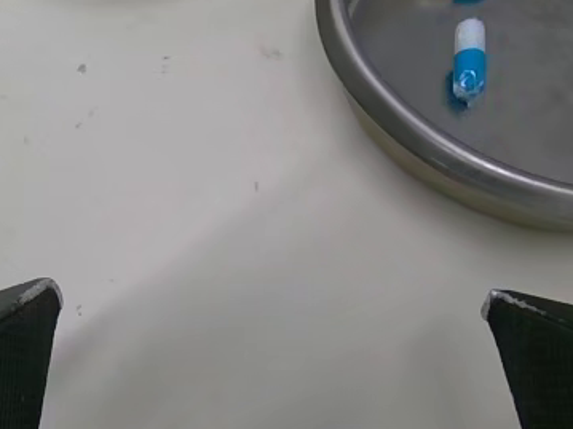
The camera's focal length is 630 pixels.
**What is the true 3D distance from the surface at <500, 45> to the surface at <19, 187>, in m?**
The distance separating the surface at <500, 45> and the surface at <19, 187> is roughly 0.126 meters.

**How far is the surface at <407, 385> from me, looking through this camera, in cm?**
From the viewpoint of this photo, the surface at <407, 385> is 12.8 centimeters away.

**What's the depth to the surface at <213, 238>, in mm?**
Measured from the camera, the surface at <213, 238> is 145 millimeters away.

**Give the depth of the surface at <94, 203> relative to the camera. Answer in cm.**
The z-distance from the camera to the surface at <94, 203> is 14.8 centimeters.

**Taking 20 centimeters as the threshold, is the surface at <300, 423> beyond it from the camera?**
Nope.

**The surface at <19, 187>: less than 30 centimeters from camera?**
Yep.

